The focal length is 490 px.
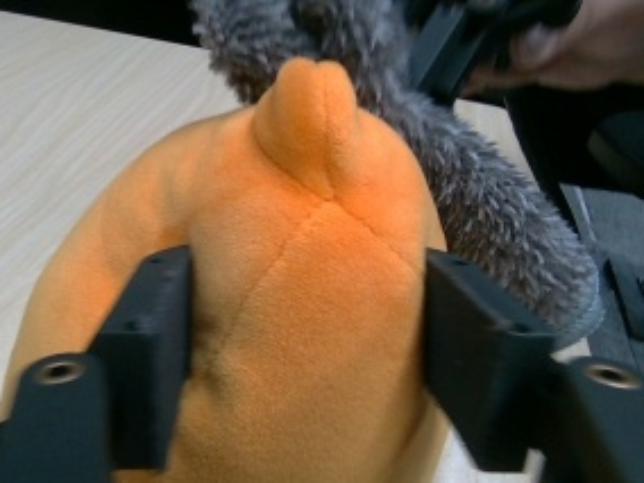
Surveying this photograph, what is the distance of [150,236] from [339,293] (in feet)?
0.13

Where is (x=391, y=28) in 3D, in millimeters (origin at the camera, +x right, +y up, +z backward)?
(16, 50, -119)

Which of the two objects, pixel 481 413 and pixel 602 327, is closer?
pixel 481 413

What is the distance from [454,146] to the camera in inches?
5.27

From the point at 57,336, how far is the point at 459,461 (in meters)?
0.15

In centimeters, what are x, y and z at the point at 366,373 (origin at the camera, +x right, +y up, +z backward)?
(0.7, -2.2, -8.4)

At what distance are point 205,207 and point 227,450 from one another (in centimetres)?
4.2

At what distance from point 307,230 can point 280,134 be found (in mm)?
18

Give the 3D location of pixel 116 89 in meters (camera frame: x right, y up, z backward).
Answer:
(-0.165, 0.122, -0.378)

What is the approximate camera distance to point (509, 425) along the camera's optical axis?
0.07 m

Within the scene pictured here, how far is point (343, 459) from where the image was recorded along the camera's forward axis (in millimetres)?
81

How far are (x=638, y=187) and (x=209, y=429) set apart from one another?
306 mm

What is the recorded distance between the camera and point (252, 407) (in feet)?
0.26

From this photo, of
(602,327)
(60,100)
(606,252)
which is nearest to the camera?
(60,100)

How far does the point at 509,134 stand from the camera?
421 mm

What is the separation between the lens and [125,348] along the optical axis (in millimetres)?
63

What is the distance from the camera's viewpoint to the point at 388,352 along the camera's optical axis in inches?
3.37

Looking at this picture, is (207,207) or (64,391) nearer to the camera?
(64,391)

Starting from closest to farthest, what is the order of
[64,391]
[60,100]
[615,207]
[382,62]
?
[64,391] < [382,62] < [60,100] < [615,207]

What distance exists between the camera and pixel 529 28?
171 millimetres

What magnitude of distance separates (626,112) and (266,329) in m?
0.34

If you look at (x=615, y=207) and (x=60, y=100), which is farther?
(x=615, y=207)

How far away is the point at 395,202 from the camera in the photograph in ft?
0.30
